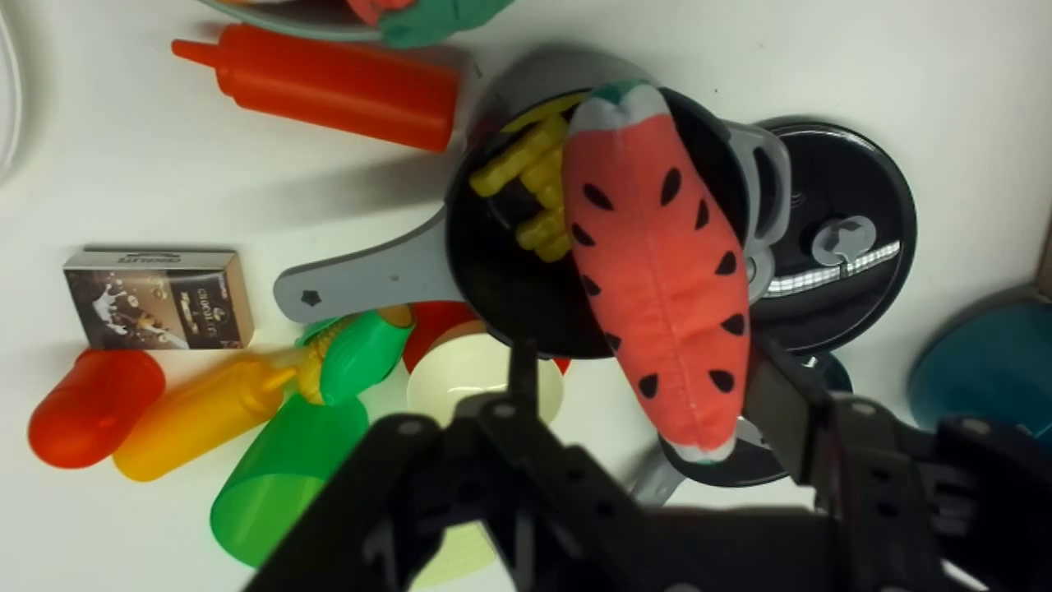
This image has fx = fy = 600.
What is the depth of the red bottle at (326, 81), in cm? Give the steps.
Real size: about 11.4 cm
Edges: (172, 46), (455, 111)
Size in the image = sqrt((455 - 172)^2 + (111 - 46)^2) = 290 px
Depth = focal length * real size / size in the image = 600 * 11.4 / 290 = 23.6 cm
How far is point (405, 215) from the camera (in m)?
0.303
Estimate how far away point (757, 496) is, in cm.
42.8
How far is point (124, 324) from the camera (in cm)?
30.2
